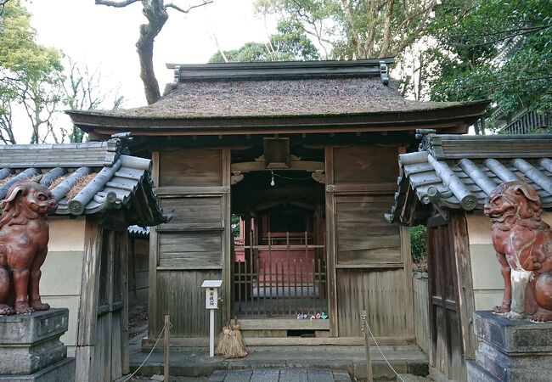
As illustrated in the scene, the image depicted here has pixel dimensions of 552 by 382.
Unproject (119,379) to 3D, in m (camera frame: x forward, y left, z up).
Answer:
(6.00, 2.40, -2.89)

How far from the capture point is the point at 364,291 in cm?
785

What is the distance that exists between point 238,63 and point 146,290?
9279 mm

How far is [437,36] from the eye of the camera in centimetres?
1388

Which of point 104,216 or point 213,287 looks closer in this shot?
point 104,216

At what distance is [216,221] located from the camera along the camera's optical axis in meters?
8.09

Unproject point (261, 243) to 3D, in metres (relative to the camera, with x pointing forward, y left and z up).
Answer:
(14.44, 0.52, -1.93)

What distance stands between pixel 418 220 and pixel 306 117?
2845mm

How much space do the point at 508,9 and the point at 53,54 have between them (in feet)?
72.8

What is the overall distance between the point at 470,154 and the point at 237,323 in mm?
5182

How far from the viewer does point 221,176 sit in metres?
8.27

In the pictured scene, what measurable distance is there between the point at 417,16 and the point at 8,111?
21519 mm

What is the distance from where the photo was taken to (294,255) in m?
13.8

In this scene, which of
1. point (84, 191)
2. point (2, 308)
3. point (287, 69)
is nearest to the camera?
point (2, 308)

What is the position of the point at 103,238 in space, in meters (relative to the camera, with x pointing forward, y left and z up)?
(5.56, 2.45, -0.67)

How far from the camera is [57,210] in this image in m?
4.57

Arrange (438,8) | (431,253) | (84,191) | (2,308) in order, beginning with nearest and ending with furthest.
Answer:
1. (2,308)
2. (84,191)
3. (431,253)
4. (438,8)

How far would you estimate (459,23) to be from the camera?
8102 mm

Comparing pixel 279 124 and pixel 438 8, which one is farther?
pixel 438 8

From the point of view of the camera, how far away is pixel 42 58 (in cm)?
1958

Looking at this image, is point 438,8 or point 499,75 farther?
point 438,8

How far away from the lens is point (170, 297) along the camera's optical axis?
7.82m

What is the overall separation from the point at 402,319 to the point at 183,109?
20.6ft
